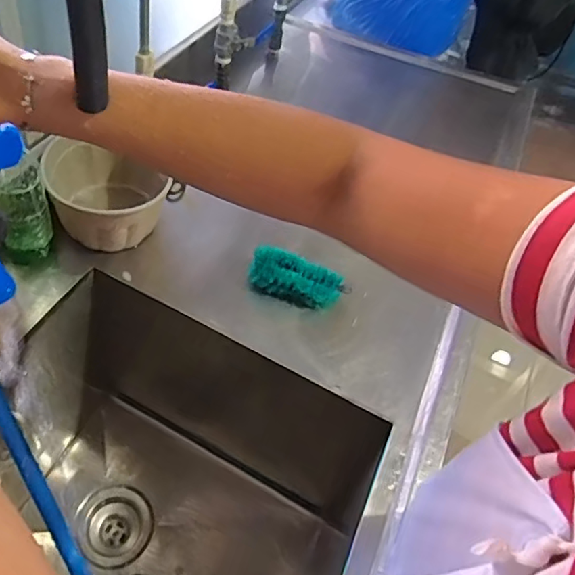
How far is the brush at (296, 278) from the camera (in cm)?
71.8
